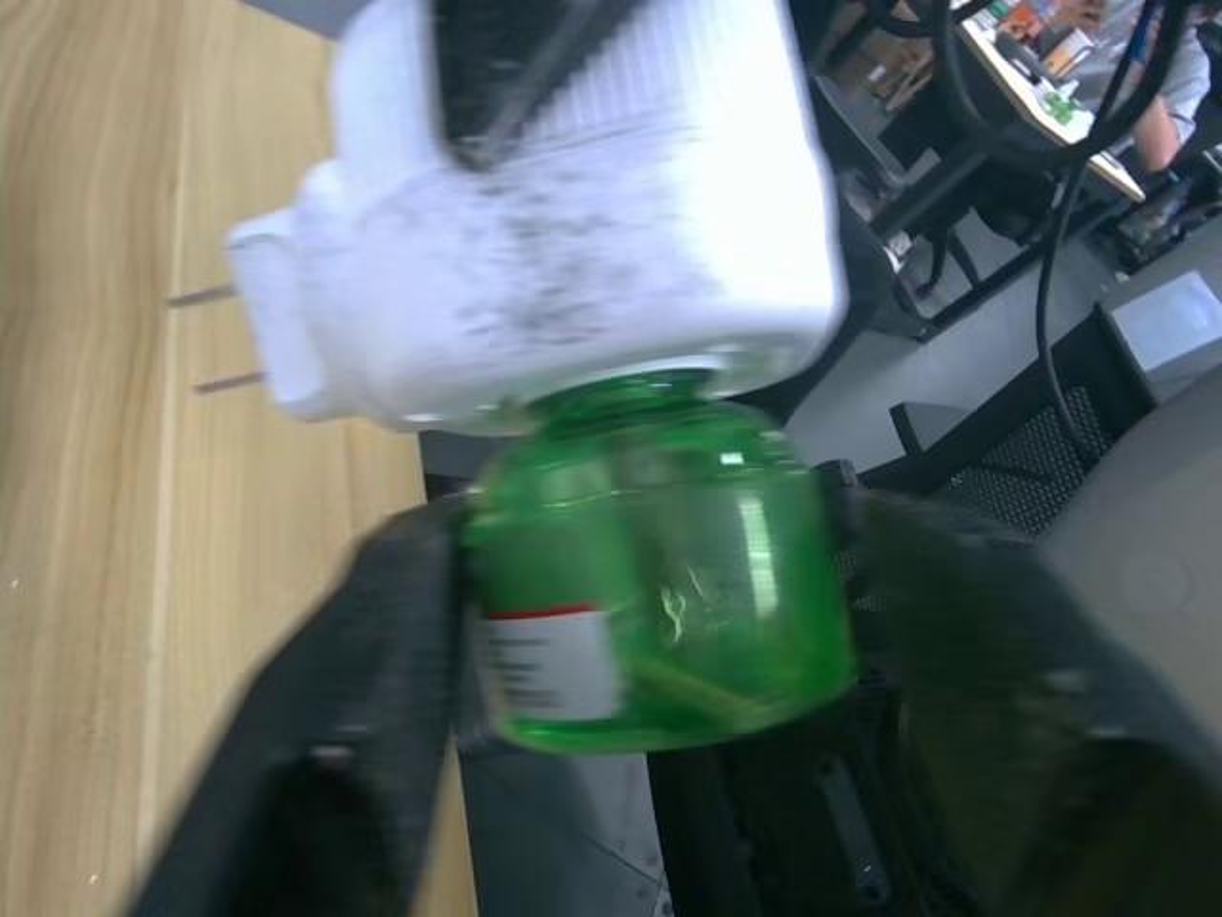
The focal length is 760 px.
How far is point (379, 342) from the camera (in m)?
0.076
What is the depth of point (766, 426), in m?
0.088
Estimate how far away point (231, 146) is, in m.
0.369
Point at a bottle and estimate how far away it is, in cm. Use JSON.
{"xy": [657, 583], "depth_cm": 8.3}
